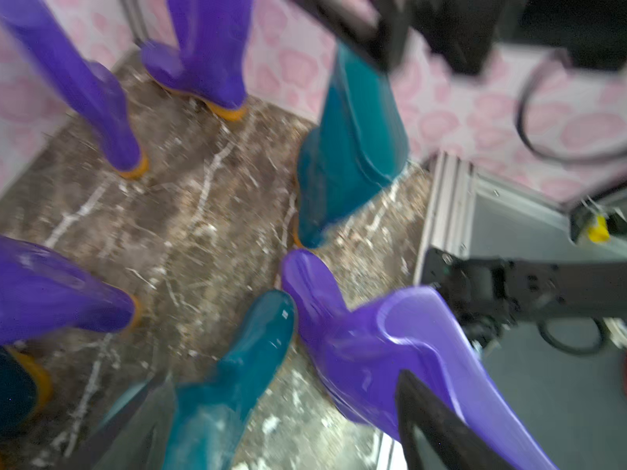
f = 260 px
Q: Up or down, going by the wrist camera, to point the end effector at the dark teal rain boot at [355, 150]?
A: up
Q: tcp to the dark teal rain boot at [355, 150] along the approach axis, how far
Give it in meters.
A: 0.169 metres
Q: Do we move right or left to line up with the dark teal rain boot at [355, 150]?
A: right
